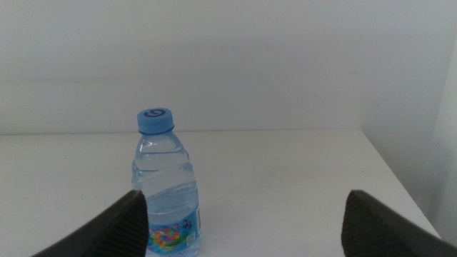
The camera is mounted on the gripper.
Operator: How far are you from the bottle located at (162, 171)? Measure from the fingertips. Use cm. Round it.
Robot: Distance from the claw tips to the bottle located at (162, 171) is estimated at 20 centimeters.
